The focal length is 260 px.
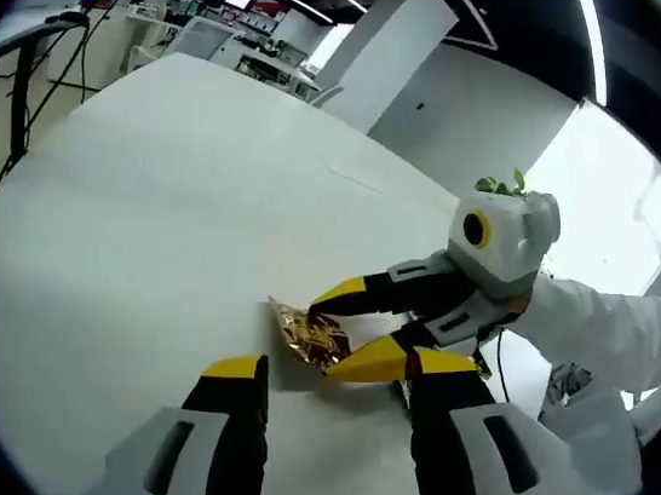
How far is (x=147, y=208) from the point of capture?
0.556ft

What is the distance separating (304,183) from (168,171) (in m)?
0.20

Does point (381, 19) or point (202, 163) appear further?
point (381, 19)

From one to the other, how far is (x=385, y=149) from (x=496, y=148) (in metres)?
2.02

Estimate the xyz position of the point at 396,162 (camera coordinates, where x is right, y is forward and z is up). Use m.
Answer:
(0.281, 1.026, 0.360)

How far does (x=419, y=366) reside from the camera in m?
0.09

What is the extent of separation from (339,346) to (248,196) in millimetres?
182

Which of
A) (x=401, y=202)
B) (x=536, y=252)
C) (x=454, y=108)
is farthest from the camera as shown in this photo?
(x=454, y=108)

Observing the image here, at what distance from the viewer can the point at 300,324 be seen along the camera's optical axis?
16.9 centimetres

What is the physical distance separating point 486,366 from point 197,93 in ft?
2.21

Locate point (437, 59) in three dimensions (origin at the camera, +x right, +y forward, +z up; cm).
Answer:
(161.0, 285.7, 282.6)

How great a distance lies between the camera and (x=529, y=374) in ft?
1.18

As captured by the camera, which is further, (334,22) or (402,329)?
(334,22)

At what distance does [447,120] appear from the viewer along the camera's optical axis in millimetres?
2714

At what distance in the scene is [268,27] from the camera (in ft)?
13.38

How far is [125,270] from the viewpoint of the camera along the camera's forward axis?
128 mm

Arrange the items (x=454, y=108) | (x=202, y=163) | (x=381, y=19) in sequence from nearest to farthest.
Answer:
1. (x=202, y=163)
2. (x=381, y=19)
3. (x=454, y=108)

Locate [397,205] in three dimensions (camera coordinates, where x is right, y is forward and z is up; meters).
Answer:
(0.151, 0.557, 0.095)

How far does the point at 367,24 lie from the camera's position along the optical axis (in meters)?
2.12

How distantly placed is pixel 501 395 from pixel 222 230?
41.1 centimetres

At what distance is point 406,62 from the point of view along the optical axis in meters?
2.30

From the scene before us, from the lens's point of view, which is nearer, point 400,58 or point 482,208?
point 482,208

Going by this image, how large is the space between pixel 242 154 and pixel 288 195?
0.300 feet
